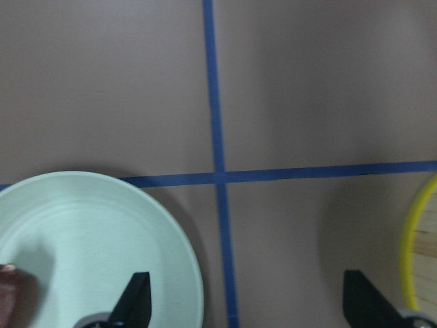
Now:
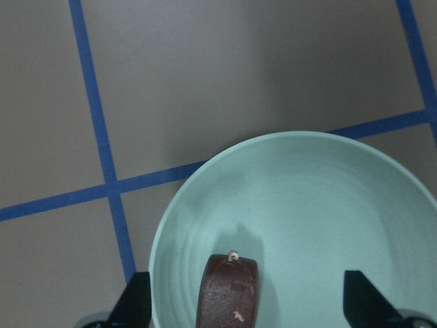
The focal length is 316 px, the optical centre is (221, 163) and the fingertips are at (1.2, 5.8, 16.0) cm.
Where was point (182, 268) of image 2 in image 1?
out of view
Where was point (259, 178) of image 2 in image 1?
[68, 206]
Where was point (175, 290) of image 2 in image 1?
out of view
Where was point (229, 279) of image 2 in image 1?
out of view
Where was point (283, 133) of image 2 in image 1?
[82, 173]
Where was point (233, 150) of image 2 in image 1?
[37, 179]
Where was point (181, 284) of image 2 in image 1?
out of view
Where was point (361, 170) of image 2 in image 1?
[147, 213]
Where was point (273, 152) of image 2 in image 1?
[78, 187]
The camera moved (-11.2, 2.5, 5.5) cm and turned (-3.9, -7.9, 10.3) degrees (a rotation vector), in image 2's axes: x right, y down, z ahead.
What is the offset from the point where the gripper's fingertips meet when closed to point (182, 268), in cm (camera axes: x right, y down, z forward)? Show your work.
In image 1: out of view, so can't triangulate
Estimated depth ≈ 22.3 cm
Right of the camera = (x − centre x) × depth ÷ focal length = (182 − 221) × 22.3 ÷ 316 = -2.8 cm
Down from the camera = (y − centre y) × depth ÷ focal length = (268 − 163) × 22.3 ÷ 316 = 7.4 cm
Offset = (right, down, depth) − fingertips = (-2.8, 7.4, 22.3) − (1.2, 5.8, 16.0) = (-4.0, 1.6, 6.3) cm
If I closed now, would that point be between the fingertips? no
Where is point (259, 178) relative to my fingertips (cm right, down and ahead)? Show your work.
In image 1: (68, 206)
Lens distortion: small
Corrected for the turn = (68, 206) rotated by (3.9, 7.9, -10.3) degrees = (127, 204)
Parallax in x = 127 − 259 = -132 px
Pixels from centre = 127 − 221 = -94 px
Depth = (focal length × move right − pixels from centre × move ahead) ÷ parallax = (316 × (-11.2) − (-94) × 5.5) ÷ (-132) = (-3539.2 − (-517)) ÷ (-132) = -3022.2 ÷ (-132) = 22.9 cm
Right of the camera = (x − centre x) × depth ÷ focal length = (259 − 221) × 22.9 ÷ 316 = 2.8 cm
Down from the camera = (y − centre y) × depth ÷ focal length = (178 − 163) × 22.9 ÷ 316 = 1.1 cm
Offset = (right, down, depth) − fingertips = (2.8, 1.1, 22.9) − (1.2, 5.8, 16.0) = (1.6, -4.7, 6.9) cm
If I closed now, would that point be between the fingertips? no
